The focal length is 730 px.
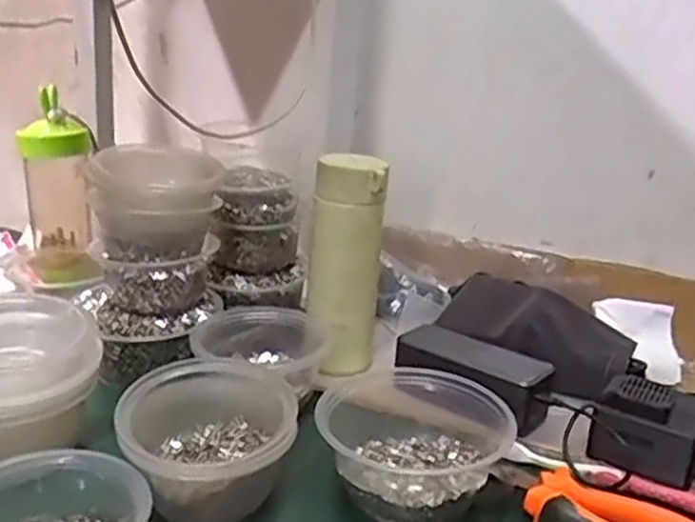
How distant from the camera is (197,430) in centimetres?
53.5

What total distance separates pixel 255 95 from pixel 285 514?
1.649 ft

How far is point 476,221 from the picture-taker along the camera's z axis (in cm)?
85.0

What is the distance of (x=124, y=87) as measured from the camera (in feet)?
3.016

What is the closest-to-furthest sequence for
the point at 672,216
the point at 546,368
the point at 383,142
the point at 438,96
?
the point at 546,368 → the point at 672,216 → the point at 438,96 → the point at 383,142

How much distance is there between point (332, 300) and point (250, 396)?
6.04 inches

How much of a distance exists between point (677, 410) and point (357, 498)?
0.797ft

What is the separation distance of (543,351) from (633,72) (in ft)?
0.812

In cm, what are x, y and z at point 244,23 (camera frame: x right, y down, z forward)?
(-11.8, -27.1, 83.9)

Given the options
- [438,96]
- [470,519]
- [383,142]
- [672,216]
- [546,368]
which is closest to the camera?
[470,519]

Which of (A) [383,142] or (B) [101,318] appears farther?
(A) [383,142]

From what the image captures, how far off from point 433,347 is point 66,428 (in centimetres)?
29.9

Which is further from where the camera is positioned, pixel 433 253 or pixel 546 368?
pixel 433 253

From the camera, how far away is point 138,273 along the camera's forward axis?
61.5 centimetres

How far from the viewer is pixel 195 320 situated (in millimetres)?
637

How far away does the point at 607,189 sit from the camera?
2.232 ft

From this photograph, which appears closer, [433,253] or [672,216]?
[672,216]

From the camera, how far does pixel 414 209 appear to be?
0.906 meters

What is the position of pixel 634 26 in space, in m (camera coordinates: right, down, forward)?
(0.202, -0.165, 0.518)

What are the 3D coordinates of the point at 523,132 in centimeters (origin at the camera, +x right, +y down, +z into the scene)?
(16.8, -12.3, 70.4)

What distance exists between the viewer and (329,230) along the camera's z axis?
625 millimetres

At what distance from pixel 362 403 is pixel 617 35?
1.183 ft

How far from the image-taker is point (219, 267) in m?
0.736
